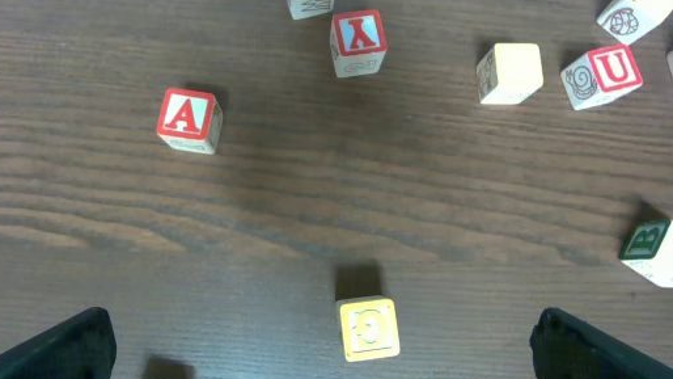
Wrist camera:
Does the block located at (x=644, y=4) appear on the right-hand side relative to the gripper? Yes
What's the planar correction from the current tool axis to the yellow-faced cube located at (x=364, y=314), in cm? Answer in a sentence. Shift 2.5 cm right and 9.4 cm down.
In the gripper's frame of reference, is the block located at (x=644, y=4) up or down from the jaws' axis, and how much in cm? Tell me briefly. Roughly 5.5 cm up.
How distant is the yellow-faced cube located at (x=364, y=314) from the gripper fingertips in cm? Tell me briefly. Close to 14.5 cm.
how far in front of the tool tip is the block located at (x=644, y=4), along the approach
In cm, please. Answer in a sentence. It's 23.4 cm.
